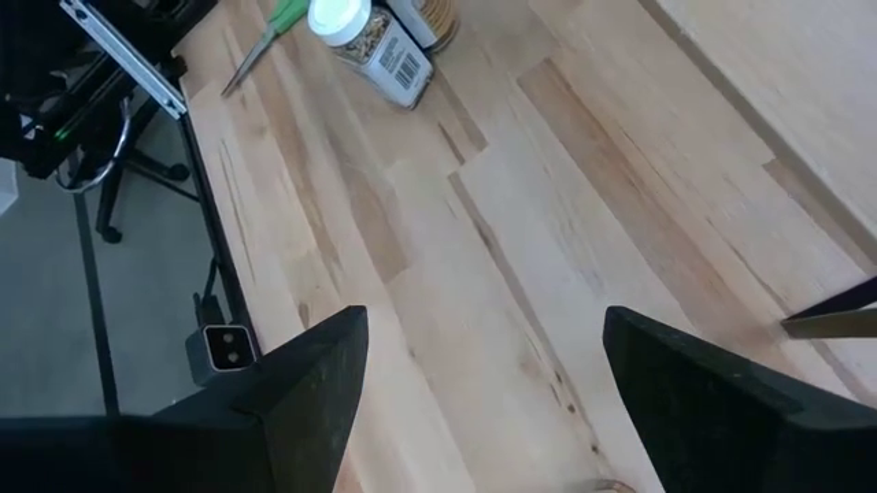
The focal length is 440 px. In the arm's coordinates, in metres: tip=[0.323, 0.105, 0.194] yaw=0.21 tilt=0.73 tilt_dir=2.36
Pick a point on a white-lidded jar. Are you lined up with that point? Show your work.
White-lidded jar: pixel (363, 34)
Spot straight below the gripper: (599, 343)
Offset right in the image ≈ -0.128 m
Offset up in the image ≈ 0.206 m
Image right, in the arm's axes = (cos(yaw), sin(yaw)) = (cos(0.21), sin(0.21)) = (0.978, 0.208)
Image up, in the arm's axes = (-sin(yaw), cos(yaw)) = (-0.208, 0.978)
Move = offset right * image right + offset up * image up = -0.128 * (0.978, 0.208) + 0.206 * (-0.208, 0.978) = (-0.168, 0.175) m
Target = tip + move = (0.323, 0.105) + (-0.168, 0.175) = (0.155, 0.280) m
Distance to move = sqrt((-0.168)^2 + 0.175^2) = 0.243 m
Lined up (within 0.02 m)? 0.243 >= 0.02, so no
